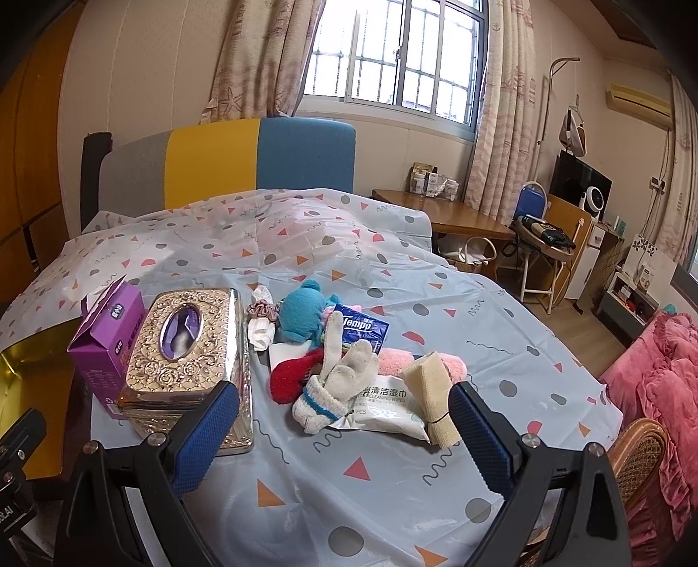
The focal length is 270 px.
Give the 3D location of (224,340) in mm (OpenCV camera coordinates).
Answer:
(-110, 33, 230)

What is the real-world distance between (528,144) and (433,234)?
3.005 feet

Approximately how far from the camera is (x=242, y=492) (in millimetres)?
197

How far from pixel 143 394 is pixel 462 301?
1.804 ft

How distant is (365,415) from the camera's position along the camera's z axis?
26.6cm

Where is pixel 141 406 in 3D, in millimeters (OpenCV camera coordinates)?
(-166, 84, 163)

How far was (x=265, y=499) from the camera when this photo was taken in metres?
0.195

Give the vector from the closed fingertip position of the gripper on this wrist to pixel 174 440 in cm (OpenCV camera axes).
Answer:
(-5.4, 0.6, -6.6)

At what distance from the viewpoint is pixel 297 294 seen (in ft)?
1.192

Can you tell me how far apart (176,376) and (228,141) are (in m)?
0.964

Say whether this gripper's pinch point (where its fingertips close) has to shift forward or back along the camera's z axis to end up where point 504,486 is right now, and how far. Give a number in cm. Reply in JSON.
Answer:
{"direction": "back", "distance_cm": 7.4}

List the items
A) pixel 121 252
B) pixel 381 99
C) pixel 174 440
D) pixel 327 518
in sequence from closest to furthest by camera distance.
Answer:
pixel 174 440 < pixel 327 518 < pixel 121 252 < pixel 381 99

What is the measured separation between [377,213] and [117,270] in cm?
75.9

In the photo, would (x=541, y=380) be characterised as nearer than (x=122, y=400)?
No

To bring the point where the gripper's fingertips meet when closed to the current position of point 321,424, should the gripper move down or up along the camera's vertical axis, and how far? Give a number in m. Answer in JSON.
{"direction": "down", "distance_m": 0.084}

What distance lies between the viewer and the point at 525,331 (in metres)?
0.452

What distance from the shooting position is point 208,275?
495mm

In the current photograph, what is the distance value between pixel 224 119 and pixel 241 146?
10.34 inches

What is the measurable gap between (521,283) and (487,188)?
0.651 m

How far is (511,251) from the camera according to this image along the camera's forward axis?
58.53 inches

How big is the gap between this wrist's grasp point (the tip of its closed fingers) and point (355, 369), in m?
0.150

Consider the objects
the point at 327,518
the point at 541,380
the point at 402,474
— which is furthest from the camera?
the point at 541,380

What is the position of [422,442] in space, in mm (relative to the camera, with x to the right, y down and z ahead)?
(89, 155, 265)

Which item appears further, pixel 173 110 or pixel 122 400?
pixel 173 110

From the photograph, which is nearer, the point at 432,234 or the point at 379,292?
the point at 379,292

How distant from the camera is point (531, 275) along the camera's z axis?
1.638 m

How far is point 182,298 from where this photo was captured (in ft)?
0.885
